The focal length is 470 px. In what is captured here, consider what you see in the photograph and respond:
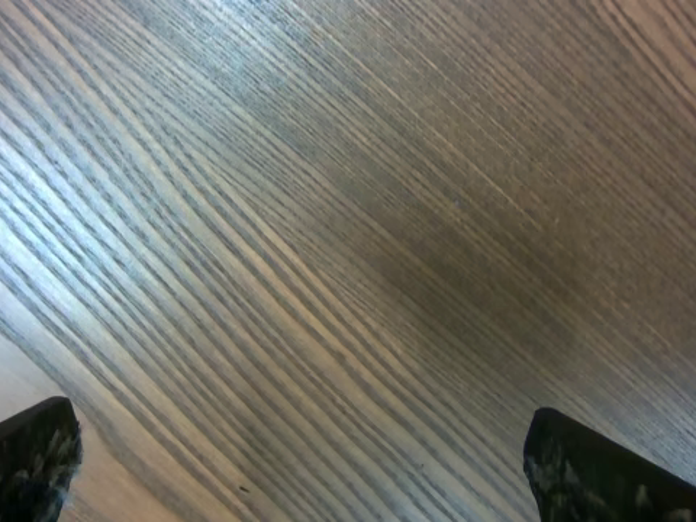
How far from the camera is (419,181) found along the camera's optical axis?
16.3cm

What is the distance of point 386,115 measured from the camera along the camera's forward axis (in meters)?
0.16

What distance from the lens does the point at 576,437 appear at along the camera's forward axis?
0.08 meters

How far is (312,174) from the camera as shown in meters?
0.16

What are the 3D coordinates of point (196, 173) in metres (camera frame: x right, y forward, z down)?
(-0.054, 0.163, -0.031)

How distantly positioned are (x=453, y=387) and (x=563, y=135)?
0.10 metres

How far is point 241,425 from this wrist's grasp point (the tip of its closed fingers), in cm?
10.3

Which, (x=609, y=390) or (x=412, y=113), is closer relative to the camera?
(x=412, y=113)

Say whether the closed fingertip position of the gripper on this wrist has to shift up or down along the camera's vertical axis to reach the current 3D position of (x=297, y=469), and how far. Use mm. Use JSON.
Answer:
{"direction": "down", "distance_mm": 51}

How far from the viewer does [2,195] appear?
0.17 metres

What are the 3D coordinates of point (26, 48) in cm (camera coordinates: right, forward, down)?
(-11.2, 15.4, -7.4)

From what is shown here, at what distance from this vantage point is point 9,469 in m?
0.07

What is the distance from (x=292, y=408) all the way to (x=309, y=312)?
41 mm

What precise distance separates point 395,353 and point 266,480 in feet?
0.26

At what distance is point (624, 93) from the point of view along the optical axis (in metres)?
0.16

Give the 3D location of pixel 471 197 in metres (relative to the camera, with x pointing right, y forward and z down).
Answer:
(0.042, 0.164, -0.021)

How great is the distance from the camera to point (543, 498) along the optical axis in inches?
3.66

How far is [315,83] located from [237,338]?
9.7 centimetres

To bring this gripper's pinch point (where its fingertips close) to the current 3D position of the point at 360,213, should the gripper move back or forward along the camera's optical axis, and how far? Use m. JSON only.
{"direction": "forward", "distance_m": 0.071}

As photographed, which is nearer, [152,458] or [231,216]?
[231,216]

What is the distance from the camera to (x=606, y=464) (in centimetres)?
7.5

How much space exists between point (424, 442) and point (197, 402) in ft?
0.30

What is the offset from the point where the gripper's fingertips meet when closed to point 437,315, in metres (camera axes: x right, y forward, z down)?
(0.041, 0.079, -0.014)

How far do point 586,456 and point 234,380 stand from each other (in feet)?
0.44

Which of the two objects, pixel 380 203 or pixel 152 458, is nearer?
pixel 380 203
